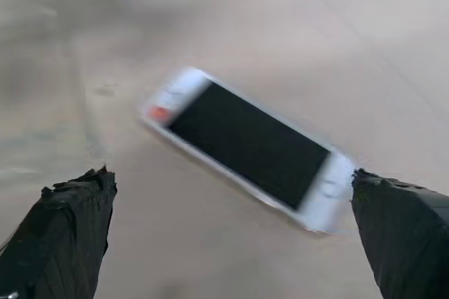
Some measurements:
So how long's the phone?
Approximately 119 mm.
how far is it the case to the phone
Somewhere around 130 mm.
